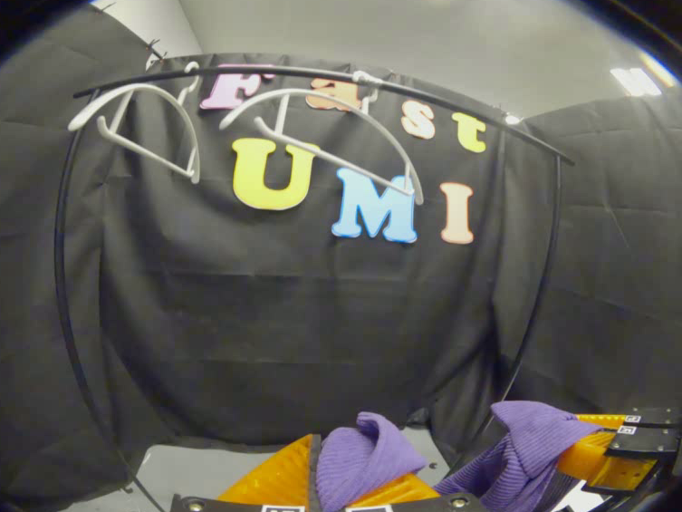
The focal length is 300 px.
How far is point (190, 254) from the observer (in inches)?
34.55

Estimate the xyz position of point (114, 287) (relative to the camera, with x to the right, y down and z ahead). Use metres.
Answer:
(-0.811, 0.104, 0.802)

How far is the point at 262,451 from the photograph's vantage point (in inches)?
35.50

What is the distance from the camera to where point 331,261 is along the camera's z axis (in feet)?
3.21

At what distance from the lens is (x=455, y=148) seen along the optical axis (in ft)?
3.58

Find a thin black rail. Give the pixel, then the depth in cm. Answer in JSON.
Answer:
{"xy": [320, 73], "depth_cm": 34.4}

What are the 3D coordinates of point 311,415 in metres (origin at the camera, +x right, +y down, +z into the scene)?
(-0.110, 0.714, 0.981)

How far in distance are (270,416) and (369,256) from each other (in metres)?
0.80

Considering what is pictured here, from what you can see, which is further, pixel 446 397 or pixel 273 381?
pixel 446 397

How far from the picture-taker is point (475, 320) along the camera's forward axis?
3.587 ft

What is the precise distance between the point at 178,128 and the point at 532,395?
1.92 m

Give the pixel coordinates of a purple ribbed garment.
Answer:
(365, 456)

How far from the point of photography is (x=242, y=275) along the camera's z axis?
91.4cm

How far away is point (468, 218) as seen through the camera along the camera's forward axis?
3.569ft

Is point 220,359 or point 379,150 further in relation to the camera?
point 379,150

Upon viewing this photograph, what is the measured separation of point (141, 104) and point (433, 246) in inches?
53.75

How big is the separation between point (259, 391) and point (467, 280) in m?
0.96

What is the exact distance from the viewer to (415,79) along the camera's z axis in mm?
1095
